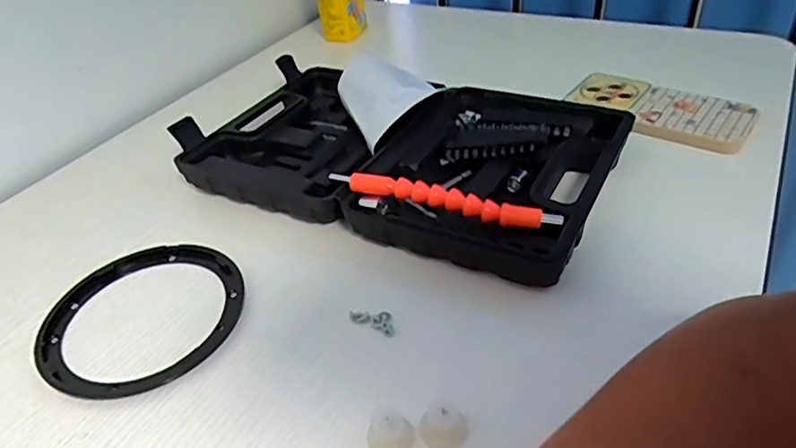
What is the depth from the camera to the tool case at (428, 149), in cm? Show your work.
Edges: (167, 129), (595, 202)
True size across the line of sight ≈ 36.7 cm
Apparent size = √((595 - 167)² + (202 - 129)²) = 434 px
Focal length ≈ 580 px
Depth = focal length · true size / apparent size = 580 · 36.7 / 434 = 49.0 cm
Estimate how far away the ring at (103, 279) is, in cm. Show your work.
Edges: (38, 373), (241, 272)
True size across the line of sight ≈ 15.4 cm
Apparent size = √((241 - 38)² + (373 - 272)²) = 227 px
Depth = focal length · true size / apparent size = 580 · 15.4 / 227 = 39.3 cm
